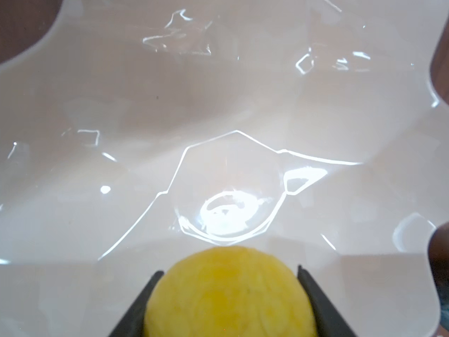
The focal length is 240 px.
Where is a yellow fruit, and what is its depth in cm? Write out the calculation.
Pixel: (229, 299)
Opposite edges: (150, 297), (307, 297)
Size in pixels = 307 - 150 = 157 px
Physical size: about 4.8 cm
Distance = focal length * physical size / size in pixels = 240 * 4.8 / 157 = 7.3 cm
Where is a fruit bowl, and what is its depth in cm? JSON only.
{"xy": [220, 106], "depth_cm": 15.1}
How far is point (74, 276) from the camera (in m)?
0.162
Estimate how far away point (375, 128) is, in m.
0.162
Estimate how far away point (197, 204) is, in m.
0.167
